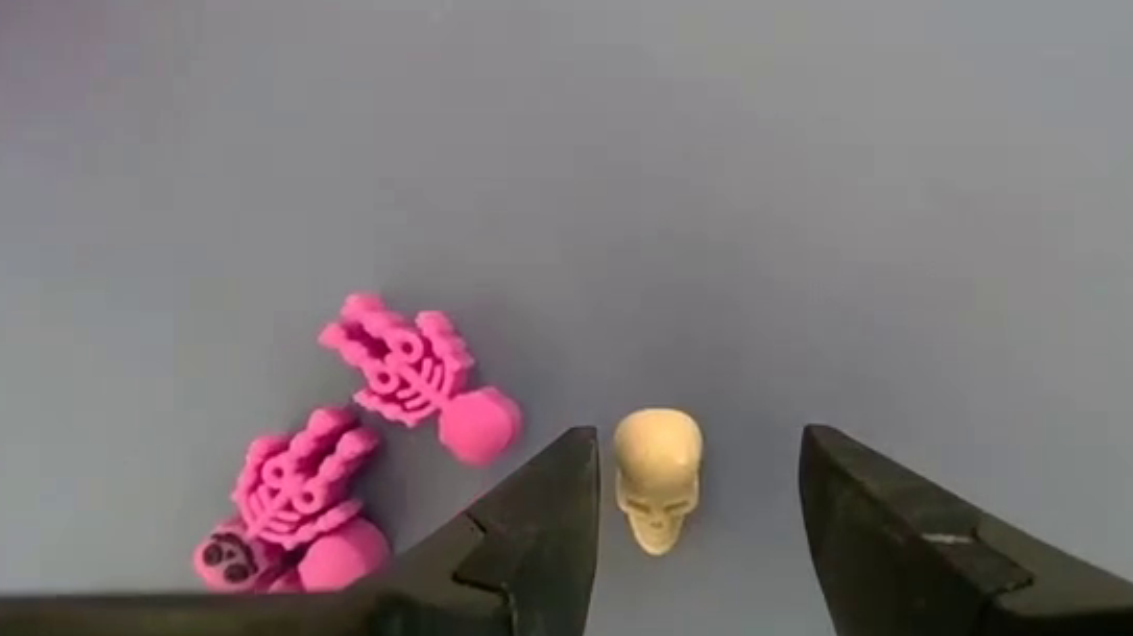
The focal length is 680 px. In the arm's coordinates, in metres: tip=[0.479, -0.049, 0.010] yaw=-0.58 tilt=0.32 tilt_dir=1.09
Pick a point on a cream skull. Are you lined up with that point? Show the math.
Cream skull: at (656, 474)
Spot straight below the gripper: (700, 465)
Error right in the image ≈ -0.007 m
Error up in the image ≈ -0.001 m
Image right, in the arm's axes = (cos(yaw), sin(yaw)) = (cos(-0.58), sin(-0.58)) = (0.836, -0.548)
Image up, in the arm's axes = (-sin(yaw), cos(yaw)) = (0.548, 0.836)
Move = error right × image right + error up × image up = -0.007 × (0.836, -0.548) + (-0.001) × (0.548, 0.836) = (-0.006, 0.003) m
Goal = tip + move = (0.479, -0.049) + (-0.006, 0.003) = (0.473, -0.046) m
Distance to move = √((-0.006)² + 0.003²) = 0.007 m
Lined up (within 0.02 m)? 0.007 < 0.02, so yes
